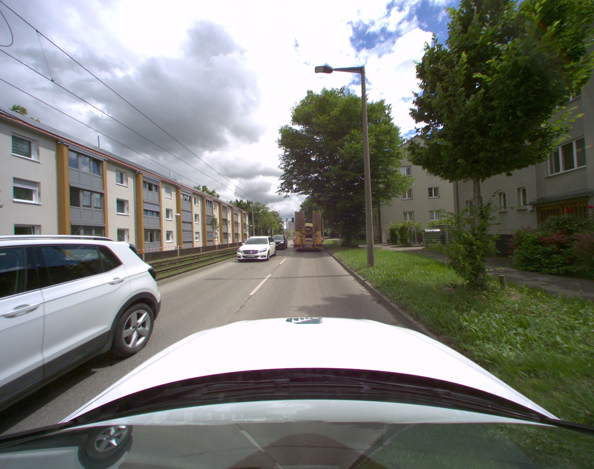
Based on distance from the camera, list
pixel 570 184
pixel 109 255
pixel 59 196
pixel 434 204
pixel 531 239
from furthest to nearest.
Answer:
pixel 434 204
pixel 59 196
pixel 570 184
pixel 531 239
pixel 109 255

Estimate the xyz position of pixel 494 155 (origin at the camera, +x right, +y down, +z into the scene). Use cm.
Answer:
(327, -130, 376)

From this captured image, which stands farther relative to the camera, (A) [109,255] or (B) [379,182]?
(B) [379,182]

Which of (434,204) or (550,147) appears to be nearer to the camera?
(550,147)

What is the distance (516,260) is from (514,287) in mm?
4126

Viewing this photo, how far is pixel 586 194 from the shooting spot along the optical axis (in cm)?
781

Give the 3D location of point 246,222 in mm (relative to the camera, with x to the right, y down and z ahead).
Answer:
(-14353, -2874, 58217)

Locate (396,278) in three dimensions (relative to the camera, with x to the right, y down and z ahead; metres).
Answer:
(2.47, 1.16, 5.76)

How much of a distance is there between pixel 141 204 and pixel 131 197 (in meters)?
1.04

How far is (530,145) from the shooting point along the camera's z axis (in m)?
3.61

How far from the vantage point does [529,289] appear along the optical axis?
431cm

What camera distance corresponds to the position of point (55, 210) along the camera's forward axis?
1480 cm

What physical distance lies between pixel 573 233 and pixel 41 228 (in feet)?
82.0

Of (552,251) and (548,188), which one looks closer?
(552,251)

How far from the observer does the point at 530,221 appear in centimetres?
1032

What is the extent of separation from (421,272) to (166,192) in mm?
29109

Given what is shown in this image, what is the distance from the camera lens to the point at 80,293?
88.7 inches

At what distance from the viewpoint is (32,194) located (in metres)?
14.1

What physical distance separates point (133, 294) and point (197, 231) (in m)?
33.3

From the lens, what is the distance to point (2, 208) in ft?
33.1

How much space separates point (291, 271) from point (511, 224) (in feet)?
38.1

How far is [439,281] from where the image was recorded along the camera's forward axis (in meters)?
5.11

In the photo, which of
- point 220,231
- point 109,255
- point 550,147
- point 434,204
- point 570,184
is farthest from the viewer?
point 220,231
